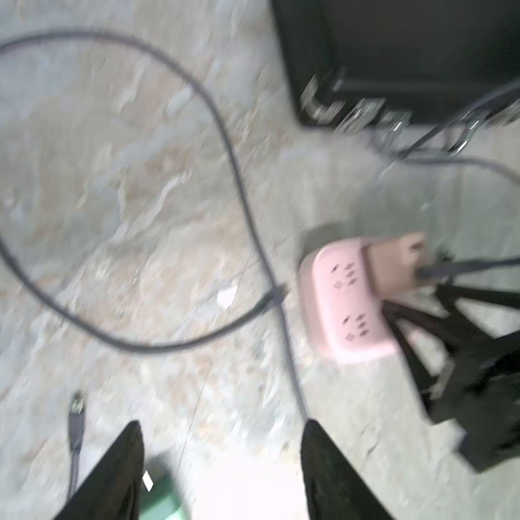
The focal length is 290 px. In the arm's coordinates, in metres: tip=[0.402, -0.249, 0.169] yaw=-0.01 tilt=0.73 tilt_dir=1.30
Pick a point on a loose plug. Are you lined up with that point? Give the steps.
Loose plug: pixel (76, 407)
Where the gripper would land if lowered vertically: (180, 375)
Gap right in the image ≈ -0.076 m
Gap up in the image ≈ -0.020 m
Image right, in the arm's axes = (cos(yaw), sin(yaw)) = (cos(-0.01), sin(-0.01)) = (1.000, -0.010)
Image up, in the arm's axes = (-sin(yaw), cos(yaw)) = (0.010, 1.000)
Move = gap right * image right + gap up * image up = -0.076 * (1.000, -0.010) + (-0.020) * (0.010, 1.000) = (-0.076, -0.019) m
Goal = tip + move = (0.402, -0.249) + (-0.076, -0.019) = (0.326, -0.268) m
Length of the move = sqrt((-0.076)^2 + (-0.019)^2) = 0.078 m
Lined up (within 0.02 m)? 0.078 >= 0.02, so no
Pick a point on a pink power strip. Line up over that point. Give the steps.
Pink power strip: pixel (342, 301)
Where the gripper would land if lowered vertically: (180, 375)
Gap right in the image ≈ 0.133 m
Gap up in the image ≈ 0.054 m
Image right, in the arm's axes = (cos(yaw), sin(yaw)) = (cos(-0.01), sin(-0.01)) = (1.000, -0.010)
Image up, in the arm's axes = (-sin(yaw), cos(yaw)) = (0.010, 1.000)
Move = gap right * image right + gap up * image up = 0.133 * (1.000, -0.010) + 0.054 * (0.010, 1.000) = (0.134, 0.053) m
Goal = tip + move = (0.402, -0.249) + (0.134, 0.053) = (0.536, -0.196) m
Length of the move = sqrt(0.134^2 + 0.053^2) = 0.144 m
Lined up before moving (within 0.02 m)? 0.144 >= 0.02, so no
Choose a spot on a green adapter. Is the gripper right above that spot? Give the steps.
Green adapter: pixel (163, 497)
Where the gripper would land if lowered vertically: (180, 375)
Gap right in the image ≈ -0.011 m
Gap up in the image ≈ -0.074 m
Image right, in the arm's axes = (cos(yaw), sin(yaw)) = (cos(-0.01), sin(-0.01)) = (1.000, -0.010)
Image up, in the arm's axes = (-sin(yaw), cos(yaw)) = (0.010, 1.000)
Move = gap right * image right + gap up * image up = -0.011 * (1.000, -0.010) + (-0.074) * (0.010, 1.000) = (-0.012, -0.074) m
Goal = tip + move = (0.402, -0.249) + (-0.012, -0.074) = (0.390, -0.323) m
Length of the move = sqrt((-0.012)^2 + (-0.074)^2) = 0.075 m
Lined up (within 0.02 m)? 0.075 >= 0.02, so no
